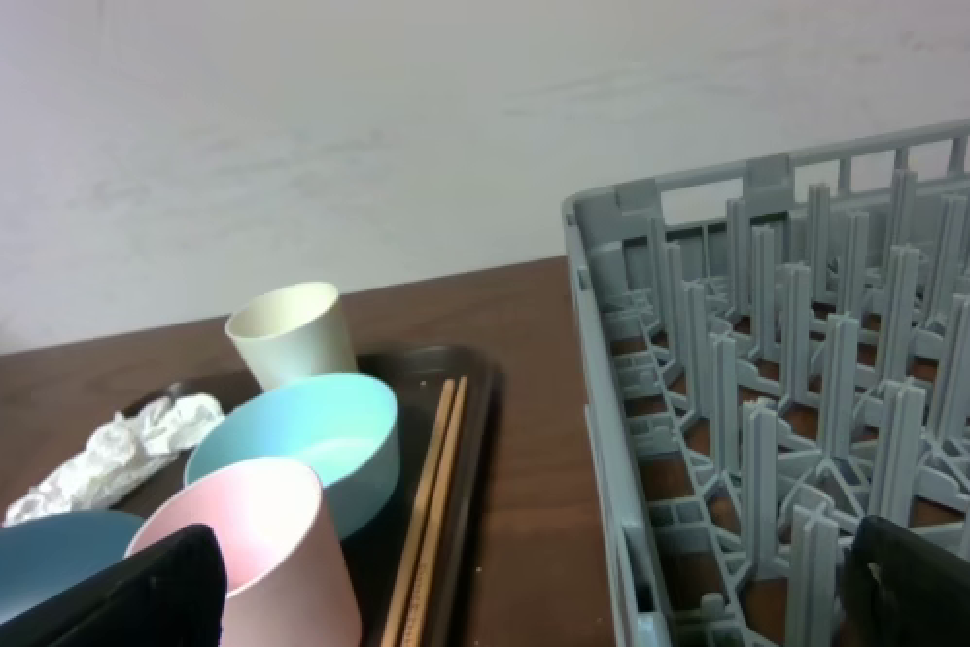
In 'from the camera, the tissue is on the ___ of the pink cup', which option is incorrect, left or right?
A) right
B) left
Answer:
A)
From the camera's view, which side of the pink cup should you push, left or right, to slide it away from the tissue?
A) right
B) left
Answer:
B)
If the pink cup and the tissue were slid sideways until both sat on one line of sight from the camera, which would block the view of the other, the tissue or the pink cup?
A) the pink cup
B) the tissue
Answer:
A)
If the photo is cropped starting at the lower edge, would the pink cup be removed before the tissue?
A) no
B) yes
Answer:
B)
